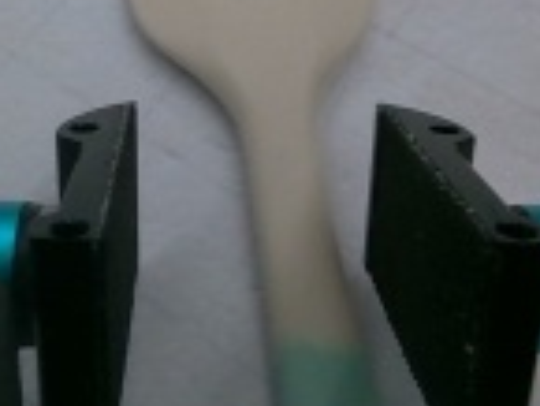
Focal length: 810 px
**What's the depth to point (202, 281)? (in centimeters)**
11.1 cm.

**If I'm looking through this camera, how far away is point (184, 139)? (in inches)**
4.7 in.

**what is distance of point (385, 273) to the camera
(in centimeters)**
10.5 cm.

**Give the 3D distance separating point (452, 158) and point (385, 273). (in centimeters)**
2.4 cm.

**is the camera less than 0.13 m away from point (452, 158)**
Yes.

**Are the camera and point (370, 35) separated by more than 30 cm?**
No.

